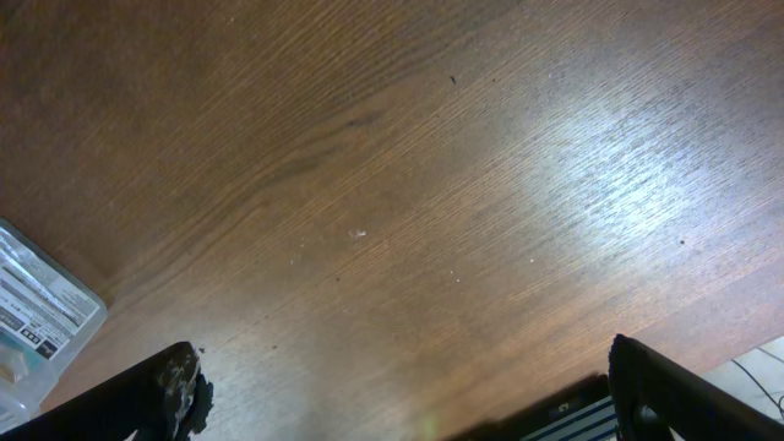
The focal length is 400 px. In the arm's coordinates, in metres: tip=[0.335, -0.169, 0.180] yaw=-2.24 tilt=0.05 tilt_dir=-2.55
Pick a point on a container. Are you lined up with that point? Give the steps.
Container: at (53, 311)
Spot straight below the gripper: (377, 150)
Offset right in the image ≈ -0.221 m
Offset up in the image ≈ -0.100 m
Image right, in the arm's axes = (cos(yaw), sin(yaw)) = (cos(-2.24), sin(-2.24)) = (-0.620, -0.784)
Image up, in the arm's axes = (-sin(yaw), cos(yaw)) = (0.784, -0.620)
Move = offset right × image right + offset up × image up = -0.221 × (-0.620, -0.784) + (-0.100) × (0.784, -0.620) = (0.059, 0.235) m
Target = tip + move = (0.335, -0.169) + (0.059, 0.235) = (0.394, 0.066) m
Distance to move = √(0.059² + 0.235²) = 0.242 m
Lined up (within 0.02 m)? 0.242 ≥ 0.02, so no
